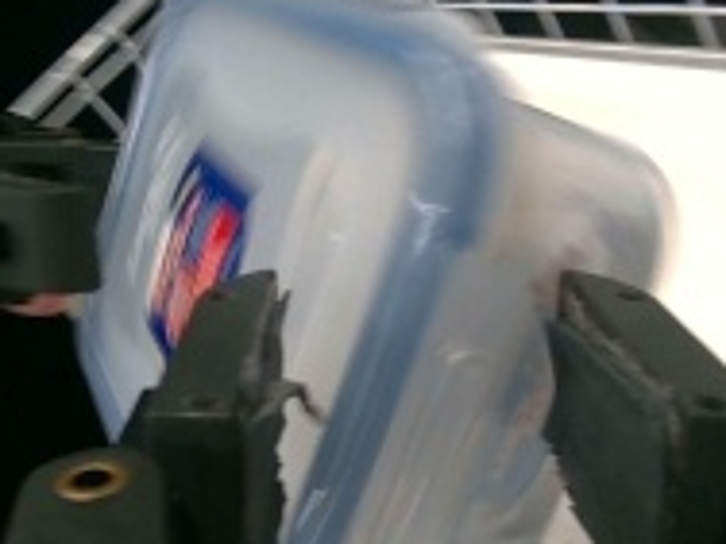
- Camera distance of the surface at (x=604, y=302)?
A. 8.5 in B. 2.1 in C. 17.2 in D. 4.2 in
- D
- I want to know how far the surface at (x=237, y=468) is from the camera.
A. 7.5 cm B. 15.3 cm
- A
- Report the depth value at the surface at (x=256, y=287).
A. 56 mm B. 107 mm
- B
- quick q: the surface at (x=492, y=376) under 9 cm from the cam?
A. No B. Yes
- A
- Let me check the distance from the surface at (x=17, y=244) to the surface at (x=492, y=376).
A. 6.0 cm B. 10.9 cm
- B
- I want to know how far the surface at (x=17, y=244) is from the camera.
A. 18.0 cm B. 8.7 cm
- A
